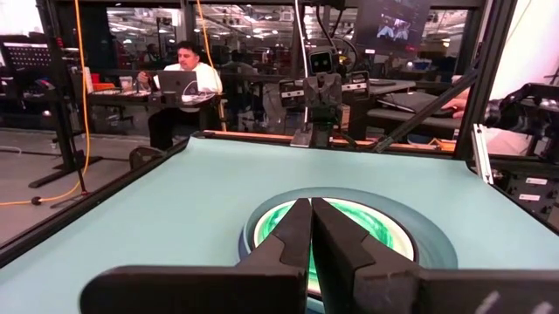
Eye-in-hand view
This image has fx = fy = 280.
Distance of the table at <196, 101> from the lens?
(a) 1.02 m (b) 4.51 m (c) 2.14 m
(c) 2.14 m
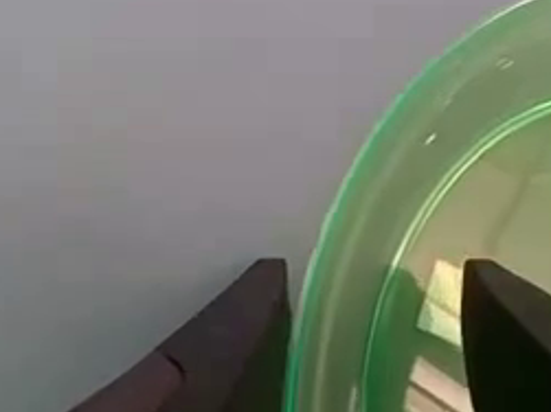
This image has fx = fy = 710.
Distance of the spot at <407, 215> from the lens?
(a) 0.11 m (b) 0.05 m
(a) 0.11 m
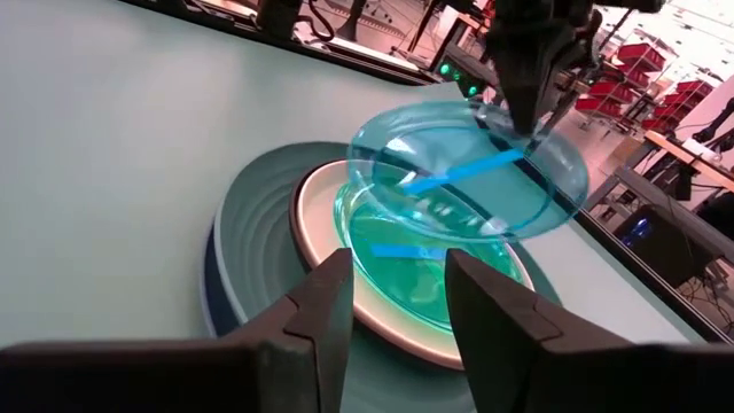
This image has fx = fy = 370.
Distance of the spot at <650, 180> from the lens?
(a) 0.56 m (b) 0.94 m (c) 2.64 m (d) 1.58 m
(c) 2.64 m
